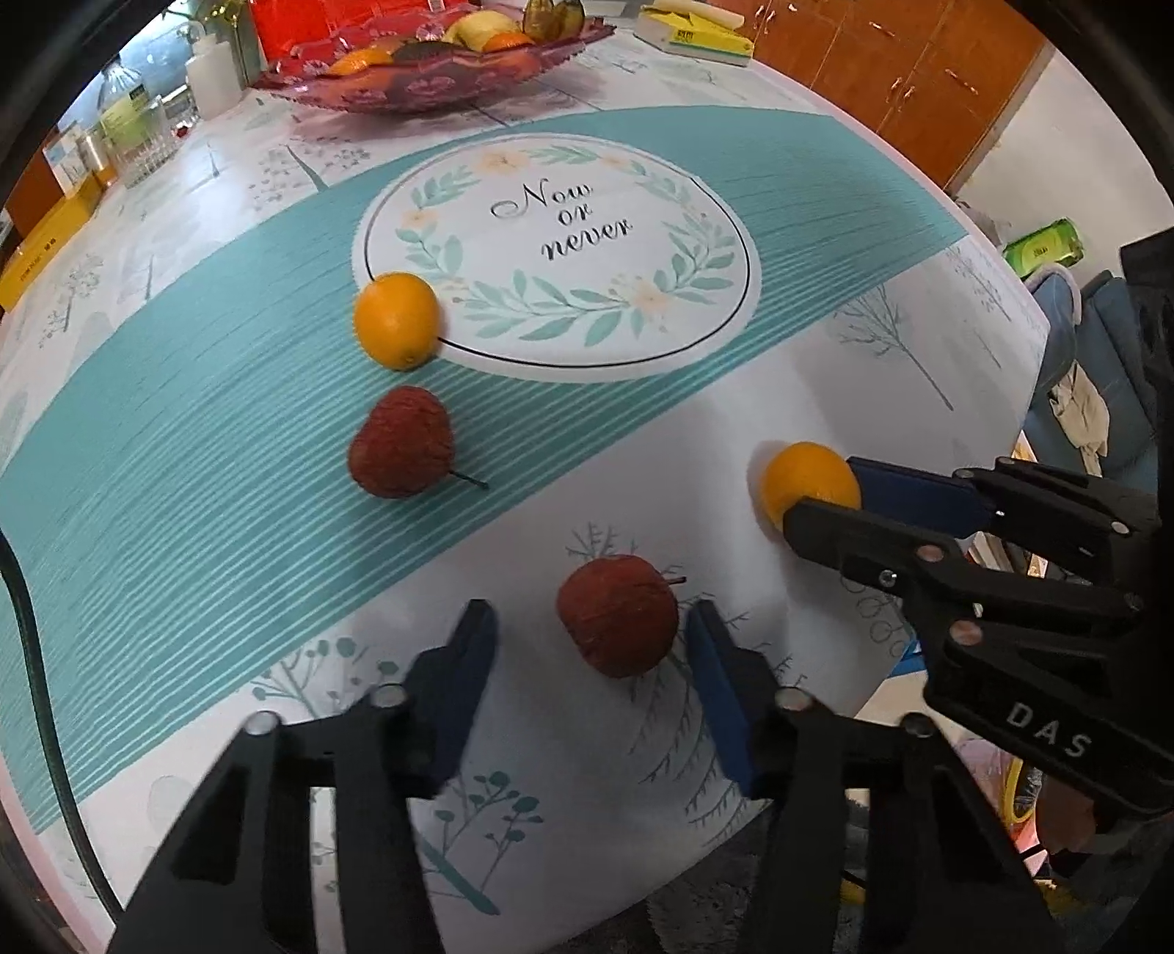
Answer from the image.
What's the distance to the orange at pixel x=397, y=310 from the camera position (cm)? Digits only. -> 13
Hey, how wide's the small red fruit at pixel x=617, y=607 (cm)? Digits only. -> 3
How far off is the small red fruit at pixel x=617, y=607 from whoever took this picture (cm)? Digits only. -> 10
